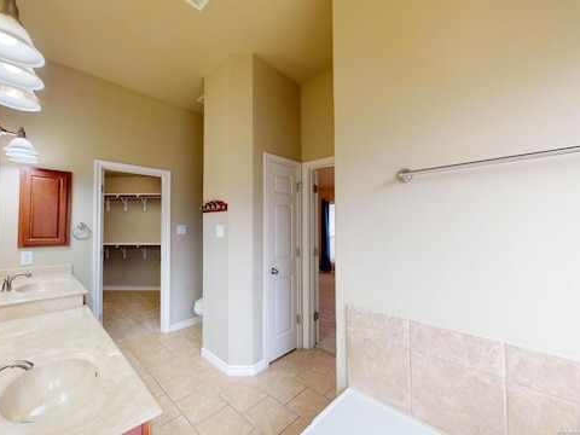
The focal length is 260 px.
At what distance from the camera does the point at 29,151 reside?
1781 millimetres

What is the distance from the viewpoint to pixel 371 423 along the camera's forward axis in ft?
3.38

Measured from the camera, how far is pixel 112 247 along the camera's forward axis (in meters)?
4.64

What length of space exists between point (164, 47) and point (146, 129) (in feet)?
3.45

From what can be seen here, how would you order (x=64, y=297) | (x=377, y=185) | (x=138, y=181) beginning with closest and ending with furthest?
(x=377, y=185), (x=64, y=297), (x=138, y=181)

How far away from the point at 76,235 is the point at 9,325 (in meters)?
1.25

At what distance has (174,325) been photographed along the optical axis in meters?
3.02

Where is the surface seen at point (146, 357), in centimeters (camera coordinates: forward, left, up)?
(237, 145, -139)

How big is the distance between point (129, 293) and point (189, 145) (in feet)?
10.7

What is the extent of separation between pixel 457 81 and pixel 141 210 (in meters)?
5.18

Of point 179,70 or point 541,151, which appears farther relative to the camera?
point 179,70

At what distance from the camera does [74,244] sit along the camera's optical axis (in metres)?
2.30

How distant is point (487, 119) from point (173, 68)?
265cm

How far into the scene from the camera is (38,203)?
2059mm

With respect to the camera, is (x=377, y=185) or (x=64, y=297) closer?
(x=377, y=185)

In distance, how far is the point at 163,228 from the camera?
3.00 metres

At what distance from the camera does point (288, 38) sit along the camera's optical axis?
7.12ft

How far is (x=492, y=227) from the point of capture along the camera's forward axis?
3.17 ft

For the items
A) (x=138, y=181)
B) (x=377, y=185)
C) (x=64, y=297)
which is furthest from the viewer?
(x=138, y=181)

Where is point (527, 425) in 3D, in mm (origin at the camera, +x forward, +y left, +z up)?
(882, -703, -632)

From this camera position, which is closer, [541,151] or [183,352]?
[541,151]

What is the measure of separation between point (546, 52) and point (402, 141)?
0.44 m

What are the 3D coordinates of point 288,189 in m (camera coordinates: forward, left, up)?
(2.70, 0.05, 0.30)
